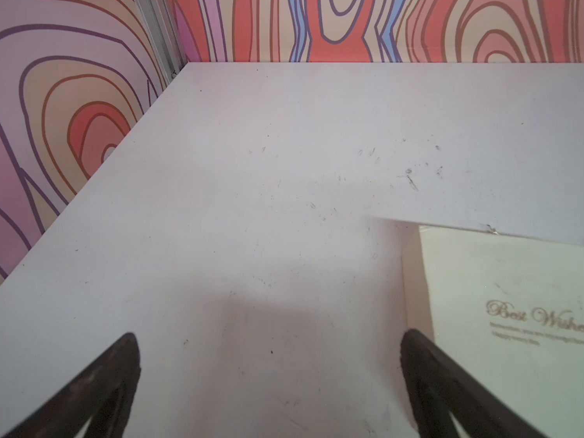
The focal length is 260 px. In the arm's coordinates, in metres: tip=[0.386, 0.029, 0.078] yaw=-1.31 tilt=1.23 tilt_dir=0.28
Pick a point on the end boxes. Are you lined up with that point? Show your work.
End boxes: pixel (522, 295)
Going straight down, the gripper lands at: (276, 387)
Offset right in the picture: about 0.121 m
Offset up in the picture: about 0.026 m
Picture right, in the arm's axes = (cos(yaw), sin(yaw)) = (cos(-1.31), sin(-1.31)) = (0.258, -0.966)
Picture up, in the arm's axes = (-sin(yaw), cos(yaw)) = (0.966, 0.258)
Move = offset right * picture right + offset up * picture up = 0.121 * (0.258, -0.966) + 0.026 * (0.966, 0.258) = (0.056, -0.110) m
Target = tip + move = (0.386, 0.029) + (0.056, -0.110) = (0.442, -0.081) m
Distance to move = sqrt(0.056^2 + (-0.110)^2) = 0.123 m
Lined up (within 0.02 m)? 0.123 >= 0.02, so no
